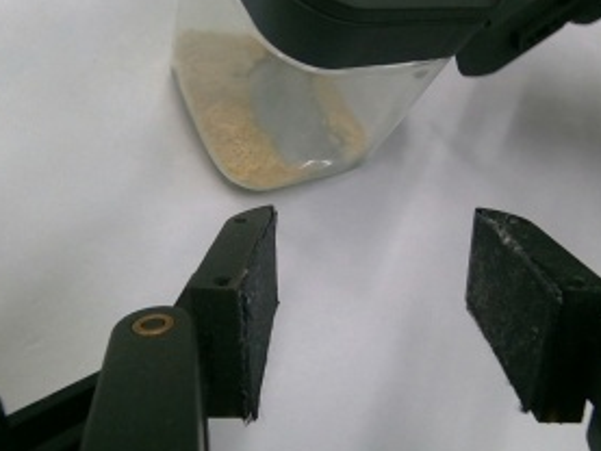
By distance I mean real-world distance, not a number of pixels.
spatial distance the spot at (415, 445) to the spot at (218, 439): 0.067m
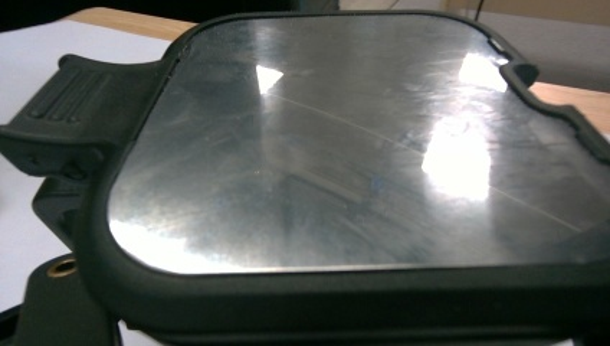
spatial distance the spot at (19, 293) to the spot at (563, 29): 1.834m
